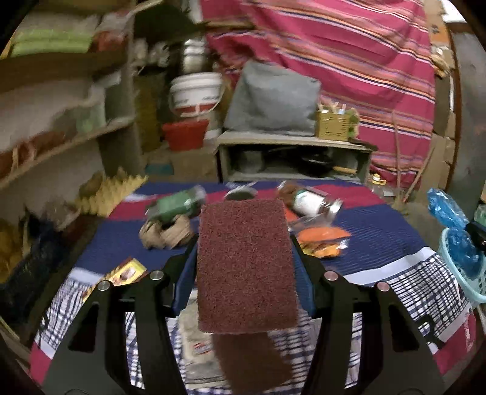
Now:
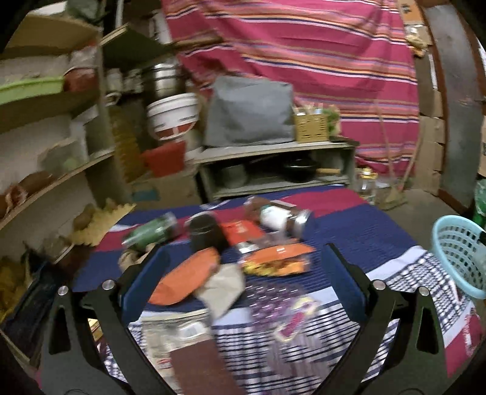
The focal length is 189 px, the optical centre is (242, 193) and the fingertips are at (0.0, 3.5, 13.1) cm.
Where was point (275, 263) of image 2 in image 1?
[313, 244]
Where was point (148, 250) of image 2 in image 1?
[175, 222]
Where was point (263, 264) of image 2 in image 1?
[302, 245]
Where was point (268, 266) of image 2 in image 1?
[306, 247]
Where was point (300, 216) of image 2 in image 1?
[333, 205]
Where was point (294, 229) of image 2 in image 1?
[328, 216]
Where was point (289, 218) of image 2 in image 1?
[323, 205]
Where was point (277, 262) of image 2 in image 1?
[316, 243]
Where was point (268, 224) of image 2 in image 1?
[302, 208]
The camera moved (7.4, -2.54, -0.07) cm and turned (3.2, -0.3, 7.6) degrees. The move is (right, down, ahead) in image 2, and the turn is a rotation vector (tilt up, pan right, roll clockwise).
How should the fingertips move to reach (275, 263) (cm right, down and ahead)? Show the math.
Match in image 1: (313, 244)
Lens distortion: too large to triangulate
Depth by eye ≈ 26.7 cm
Right of the camera ≈ 4.8 cm
Down from the camera ≈ 10.5 cm
Offset = (right, down, depth) - fingertips = (4.8, 10.5, 26.7) - (0.0, 3.5, 13.1) = (4.8, 7.0, 13.6) cm
Would the fingertips close on that exact spot? no
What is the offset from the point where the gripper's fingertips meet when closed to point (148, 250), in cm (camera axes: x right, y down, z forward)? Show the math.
Match in image 1: (175, 222)
Lens distortion: too large to triangulate
Depth by eye ≈ 31.3 cm
Right of the camera ≈ -17.9 cm
Down from the camera ≈ 10.8 cm
Offset = (right, down, depth) - fingertips = (-17.9, 10.8, 31.3) - (0.0, 3.5, 13.1) = (-17.9, 7.3, 18.2) cm
Would the fingertips close on that exact spot? no
